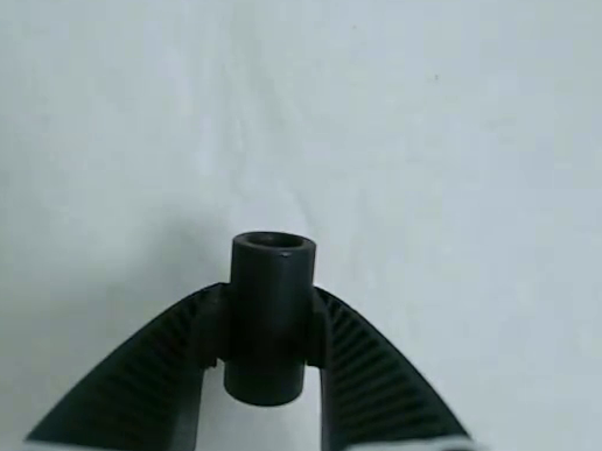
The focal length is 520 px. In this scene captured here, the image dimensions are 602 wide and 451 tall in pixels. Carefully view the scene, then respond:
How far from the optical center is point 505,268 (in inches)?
6.13

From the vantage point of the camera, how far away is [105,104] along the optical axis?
0.528 ft

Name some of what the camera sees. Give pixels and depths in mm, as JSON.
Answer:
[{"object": "black sleeve", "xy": [272, 259], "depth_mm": 118}]

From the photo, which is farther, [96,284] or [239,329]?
[96,284]

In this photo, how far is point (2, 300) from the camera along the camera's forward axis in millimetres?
151

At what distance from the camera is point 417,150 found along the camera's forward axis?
161mm

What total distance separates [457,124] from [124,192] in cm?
10.3

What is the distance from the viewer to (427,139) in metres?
0.16

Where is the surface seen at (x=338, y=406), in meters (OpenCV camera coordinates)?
(0.007, 0.032, 0.092)

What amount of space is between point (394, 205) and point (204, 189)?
57 millimetres

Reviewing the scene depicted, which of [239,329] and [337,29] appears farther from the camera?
[337,29]

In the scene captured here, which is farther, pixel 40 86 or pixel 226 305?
pixel 40 86

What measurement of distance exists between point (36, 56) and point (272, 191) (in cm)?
8.6

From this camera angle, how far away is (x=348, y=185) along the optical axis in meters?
0.16

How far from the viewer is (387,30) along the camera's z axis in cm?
16.6

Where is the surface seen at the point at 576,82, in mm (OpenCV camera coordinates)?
(84, -44, 164)

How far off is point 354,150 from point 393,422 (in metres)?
0.09

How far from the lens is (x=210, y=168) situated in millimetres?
158
